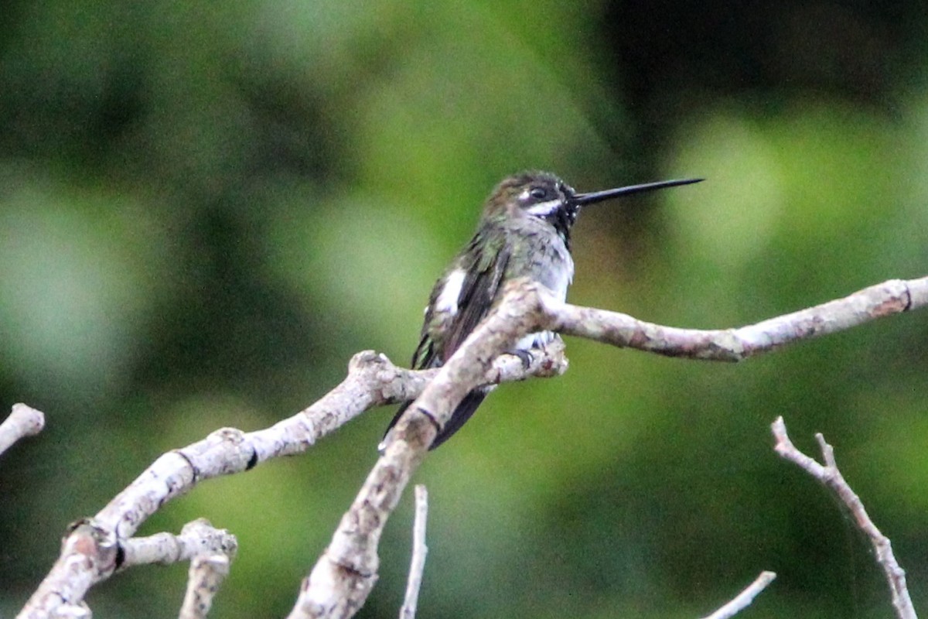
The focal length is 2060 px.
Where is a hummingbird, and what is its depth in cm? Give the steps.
Pixel: (498, 261)
Edge pixels: (379, 447), (568, 186)
Size in pixels = sqrt((568 - 379)^2 + (447 - 186)^2) = 322 px
True size ≈ 8.0 cm
Depth = focal length * true size / size in pixels = 2060 * 8.0 / 322 = 51.2 cm
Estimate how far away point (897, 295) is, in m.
0.311
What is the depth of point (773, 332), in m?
0.307
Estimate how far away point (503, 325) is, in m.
0.290
